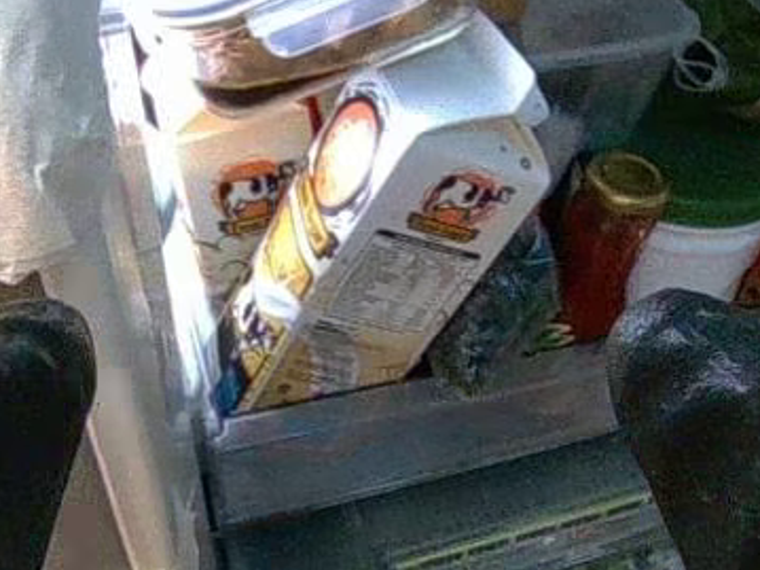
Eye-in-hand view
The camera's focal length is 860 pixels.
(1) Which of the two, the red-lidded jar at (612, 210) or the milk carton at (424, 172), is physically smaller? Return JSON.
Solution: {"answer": "red-lidded jar"}
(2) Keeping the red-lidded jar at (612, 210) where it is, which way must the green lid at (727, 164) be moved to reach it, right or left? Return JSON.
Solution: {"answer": "left"}
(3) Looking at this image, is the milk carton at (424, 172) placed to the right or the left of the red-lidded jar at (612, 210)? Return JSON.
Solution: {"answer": "left"}
